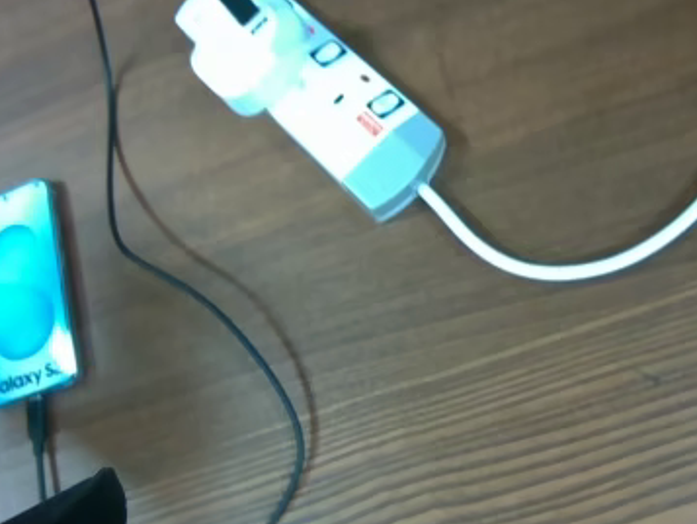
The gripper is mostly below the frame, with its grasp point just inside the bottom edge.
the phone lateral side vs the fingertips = left
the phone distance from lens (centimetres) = 41
